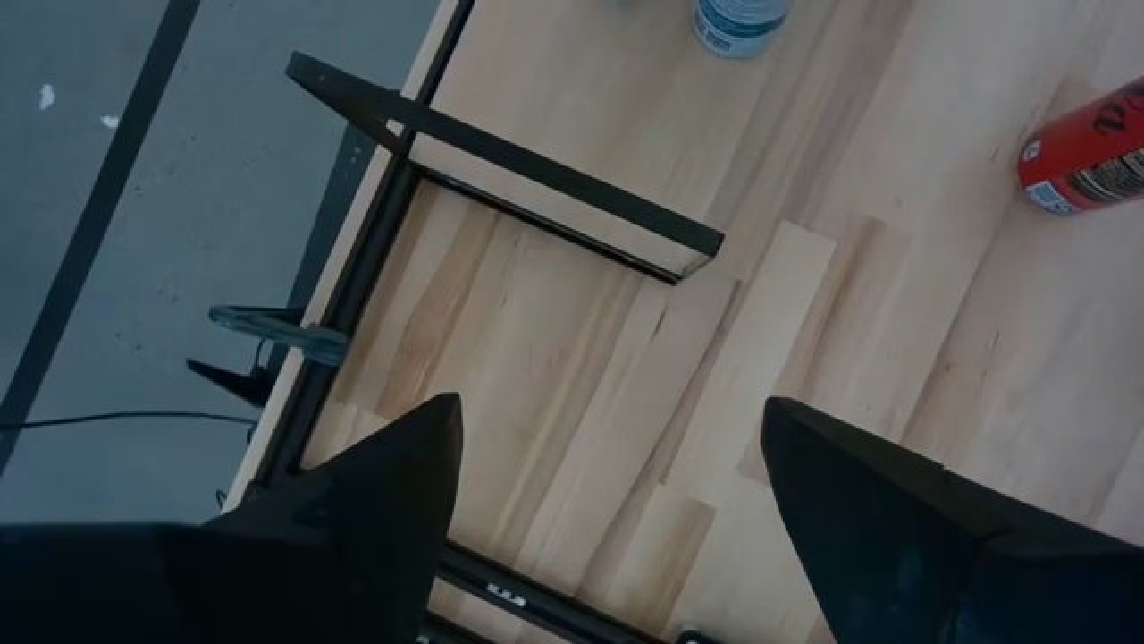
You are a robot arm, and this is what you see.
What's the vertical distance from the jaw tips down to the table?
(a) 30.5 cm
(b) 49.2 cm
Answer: a
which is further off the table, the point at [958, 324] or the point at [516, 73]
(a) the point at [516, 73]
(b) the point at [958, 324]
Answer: a
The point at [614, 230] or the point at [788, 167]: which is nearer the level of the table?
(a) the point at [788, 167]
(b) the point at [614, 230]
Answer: a
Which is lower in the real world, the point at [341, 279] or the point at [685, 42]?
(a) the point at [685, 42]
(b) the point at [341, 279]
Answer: b
